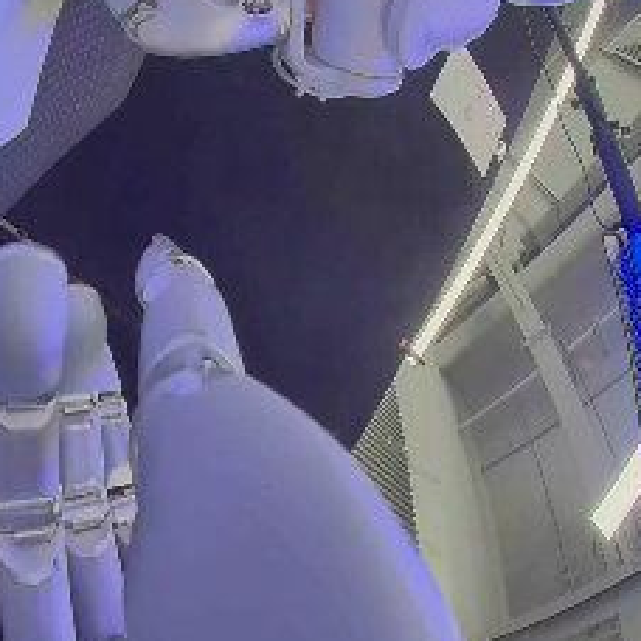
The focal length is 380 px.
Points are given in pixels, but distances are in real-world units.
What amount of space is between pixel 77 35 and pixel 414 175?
40.84 inches

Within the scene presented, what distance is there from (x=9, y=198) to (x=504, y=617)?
3.109 meters

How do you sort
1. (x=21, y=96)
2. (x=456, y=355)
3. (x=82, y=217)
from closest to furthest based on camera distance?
(x=21, y=96), (x=82, y=217), (x=456, y=355)

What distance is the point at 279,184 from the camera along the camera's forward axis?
1048mm

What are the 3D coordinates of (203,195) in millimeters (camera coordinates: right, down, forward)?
(-299, -278, 983)

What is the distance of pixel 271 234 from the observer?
107.3 cm

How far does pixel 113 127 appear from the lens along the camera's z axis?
846 millimetres

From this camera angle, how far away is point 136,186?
90.9 cm

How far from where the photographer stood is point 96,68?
0.390 m

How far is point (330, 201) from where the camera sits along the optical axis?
1110 millimetres

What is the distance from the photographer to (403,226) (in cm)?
120.5

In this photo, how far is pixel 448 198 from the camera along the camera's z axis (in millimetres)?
1238

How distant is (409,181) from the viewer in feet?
3.863

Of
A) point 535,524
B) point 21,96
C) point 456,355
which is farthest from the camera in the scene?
point 456,355

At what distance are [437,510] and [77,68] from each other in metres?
2.375

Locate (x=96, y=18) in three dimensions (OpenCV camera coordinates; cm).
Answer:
(-20.3, -26.5, 30.9)

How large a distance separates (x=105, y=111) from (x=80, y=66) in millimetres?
238

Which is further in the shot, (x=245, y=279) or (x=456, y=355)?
(x=456, y=355)

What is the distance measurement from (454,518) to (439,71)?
2028mm

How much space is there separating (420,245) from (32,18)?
116.7 cm

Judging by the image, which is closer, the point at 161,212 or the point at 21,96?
the point at 21,96

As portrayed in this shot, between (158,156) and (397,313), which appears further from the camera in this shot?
(397,313)

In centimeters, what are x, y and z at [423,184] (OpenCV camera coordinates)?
(33.0, -34.3, 119.6)
